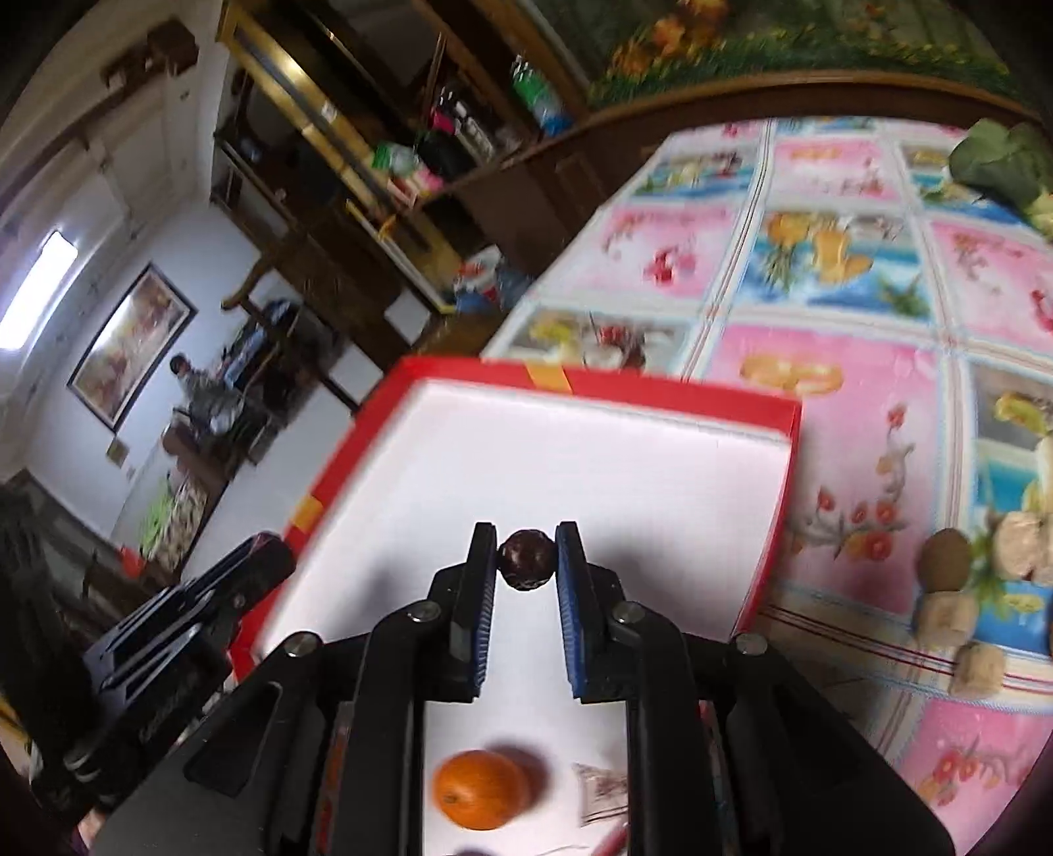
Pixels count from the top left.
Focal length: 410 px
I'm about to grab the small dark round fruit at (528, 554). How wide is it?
1.8 centimeters
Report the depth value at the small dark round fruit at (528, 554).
It's about 11.2 centimeters away.
